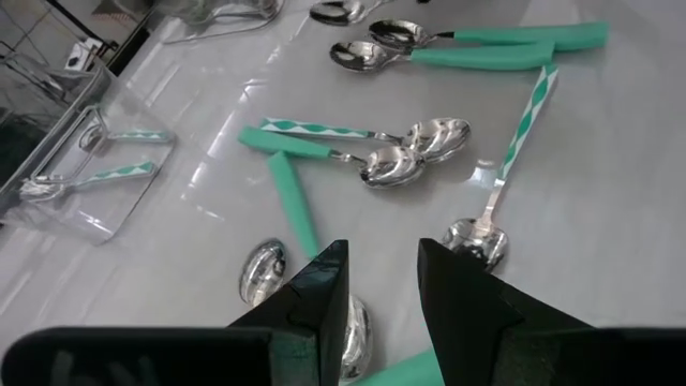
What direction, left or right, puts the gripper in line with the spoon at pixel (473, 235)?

Right.

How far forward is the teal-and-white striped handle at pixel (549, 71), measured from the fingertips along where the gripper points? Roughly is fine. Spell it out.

Seventeen centimetres.

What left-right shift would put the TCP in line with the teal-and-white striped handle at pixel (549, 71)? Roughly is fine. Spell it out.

Fourteen centimetres to the right.

